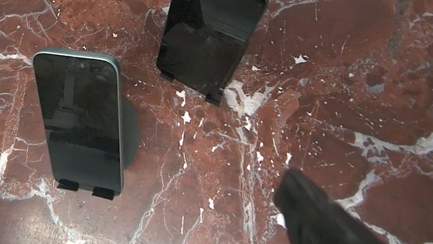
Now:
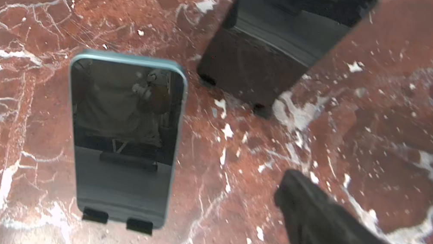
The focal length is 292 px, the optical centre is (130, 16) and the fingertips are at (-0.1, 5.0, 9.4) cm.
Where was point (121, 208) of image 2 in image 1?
[86, 177]
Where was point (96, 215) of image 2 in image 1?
[69, 184]
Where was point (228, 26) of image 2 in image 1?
[170, 27]
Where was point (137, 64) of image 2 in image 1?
[72, 56]
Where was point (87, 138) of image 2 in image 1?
[57, 124]
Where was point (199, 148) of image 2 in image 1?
[162, 132]
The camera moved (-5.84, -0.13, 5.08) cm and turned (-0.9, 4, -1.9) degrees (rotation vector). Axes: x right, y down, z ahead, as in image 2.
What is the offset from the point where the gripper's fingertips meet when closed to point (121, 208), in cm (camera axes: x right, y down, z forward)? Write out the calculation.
Same point in image 1: (86, 177)
Lens distortion: small
With the camera's turn undone = (86, 177) rotated by (0.9, -4, 1.9) degrees = (60, 171)
Parallax in x = 60 - 121 = -61 px
Pixels from centre = 60 - 130 = -70 px
Depth = (focal length · move right - pixels from centre · move ahead) / parallax = (292 · (-5.84) - (-70) · 5.08) / (-61) = (-1705.28 - (-355.6)) / (-61) = -1349.68 / (-61) = 22.1 cm
Right of the camera ≈ -0.7 cm
Down from the camera ≈ 13.6 cm
Offset = (right, down, depth) - fingertips = (-0.7, 13.6, 22.1) - (-0.1, 5.0, 9.4) = (-0.6, 8.6, 12.7) cm
Would closing now pinch that exact spot? no
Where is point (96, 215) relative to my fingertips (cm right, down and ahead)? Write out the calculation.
Same point in image 1: (69, 184)
Lens distortion: small
With the camera's turn undone = (69, 184) rotated by (0.9, -4, 1.9) degrees = (42, 178)
Parallax in x = 42 - 96 = -54 px
Pixels from centre = 42 - 130 = -88 px
Depth = (focal length · move right - pixels from centre · move ahead) / parallax = (292 · (-5.84) - (-88) · 5.08) / (-54) = (-1705.28 - (-447.04)) / (-54) = -1258.24 / (-54) = 23.3 cm
Right of the camera ≈ -2.7 cm
Down from the camera ≈ 14.9 cm
Offset = (right, down, depth) - fingertips = (-2.7, 14.9, 23.3) - (-0.1, 5.0, 9.4) = (-2.6, 9.9, 13.9) cm
Would closing now pinch that exact spot? no
